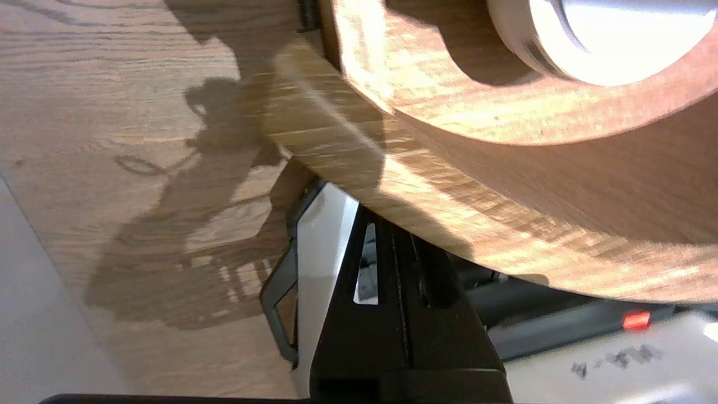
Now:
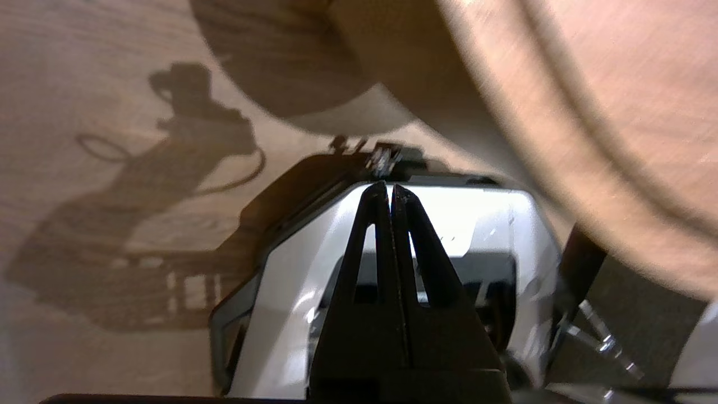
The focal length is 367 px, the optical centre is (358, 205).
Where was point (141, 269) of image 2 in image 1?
[194, 268]
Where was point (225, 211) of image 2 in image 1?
[256, 196]
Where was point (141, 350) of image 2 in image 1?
[217, 342]
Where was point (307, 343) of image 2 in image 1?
hidden
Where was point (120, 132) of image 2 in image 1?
[136, 143]
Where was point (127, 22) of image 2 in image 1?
[108, 32]
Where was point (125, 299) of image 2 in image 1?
[189, 299]
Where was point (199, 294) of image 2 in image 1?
[253, 280]
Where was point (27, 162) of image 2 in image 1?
[68, 193]
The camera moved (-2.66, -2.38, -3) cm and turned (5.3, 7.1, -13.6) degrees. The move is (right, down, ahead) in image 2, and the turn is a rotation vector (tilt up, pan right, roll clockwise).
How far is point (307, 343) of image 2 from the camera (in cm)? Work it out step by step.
Match in image 1: hidden, so can't triangulate
Estimated depth: about 53.9 cm
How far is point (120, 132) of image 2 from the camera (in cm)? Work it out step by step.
Match in image 1: (136, 143)
Lens distortion: small
With the camera's turn undone = (136, 143) rotated by (-5.3, -7.1, 13.6) degrees = (93, 114)
Disparity in x = 93 - 120 = -27 px
Pixels from centre = 93 - 358 = -265 px
Depth = (focal length * move right - pixels from centre * move ahead) / disparity = (367 * (-2.66) - (-265) * (-3)) / (-27) = (-976.22 - 795) / (-27) = -1771.22 / (-27) = 65.6 cm
